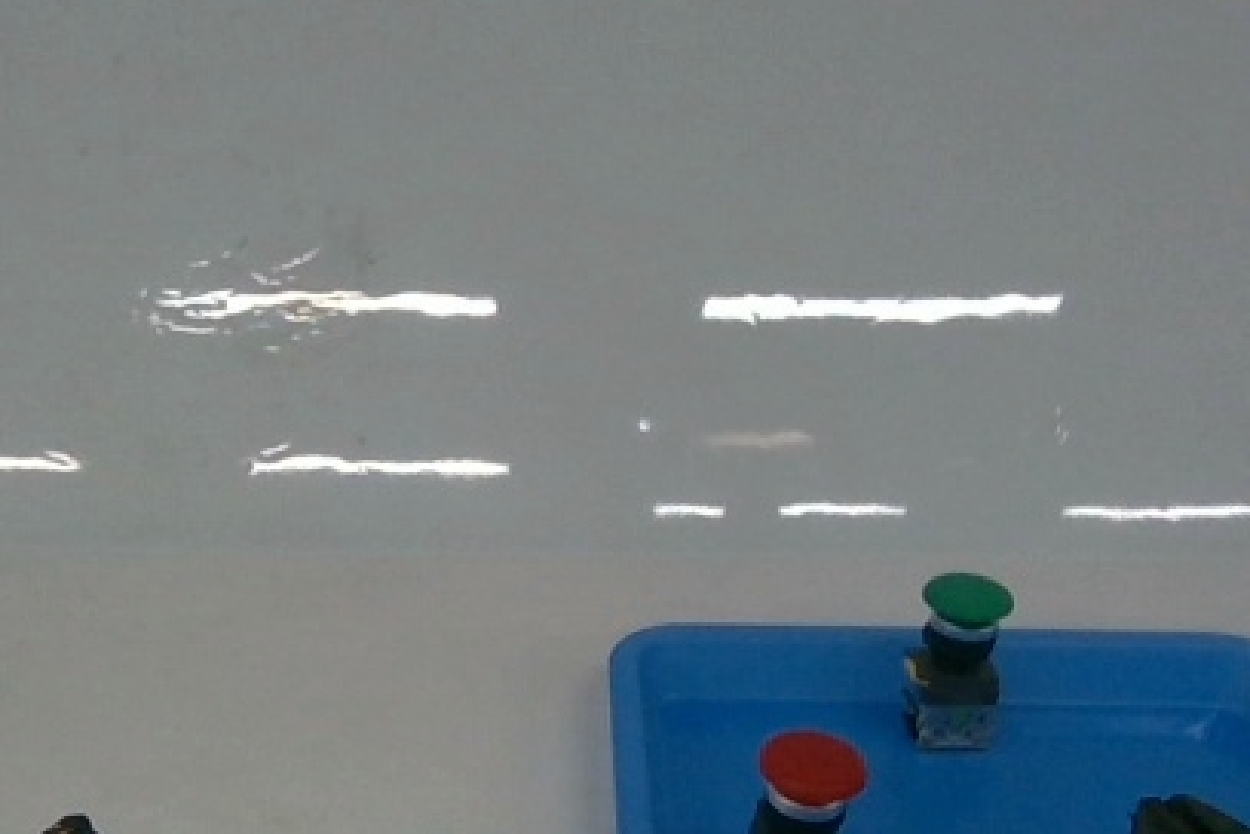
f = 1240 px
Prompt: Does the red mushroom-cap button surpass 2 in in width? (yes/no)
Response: no

